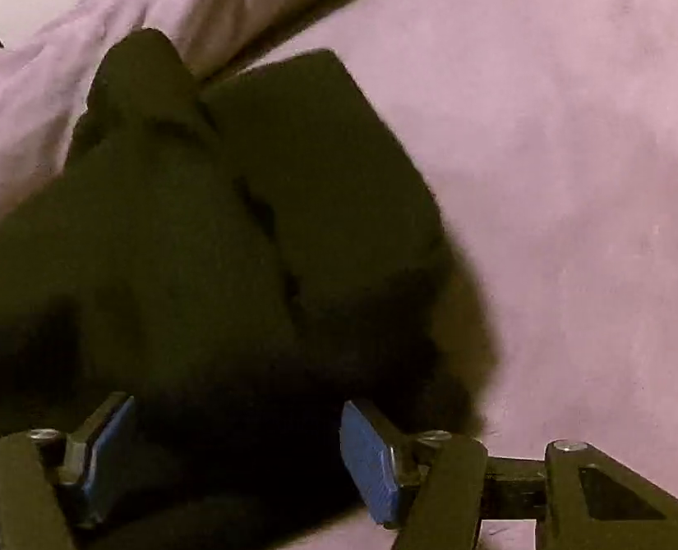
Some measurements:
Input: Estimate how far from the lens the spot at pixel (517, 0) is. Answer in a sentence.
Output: The spot at pixel (517, 0) appears at a camera distance of 15.7 in.
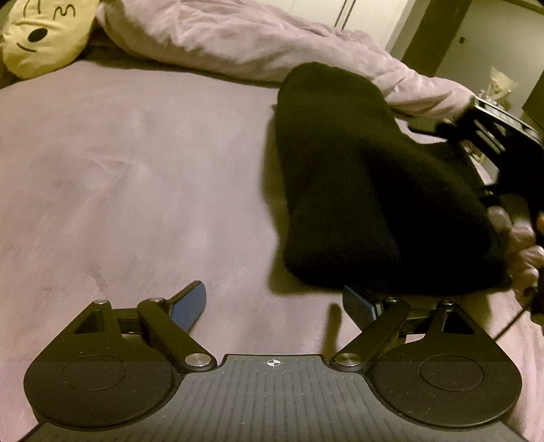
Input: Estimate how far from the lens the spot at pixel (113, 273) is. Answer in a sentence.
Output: The spot at pixel (113, 273) appears at a camera distance of 5.5 in.
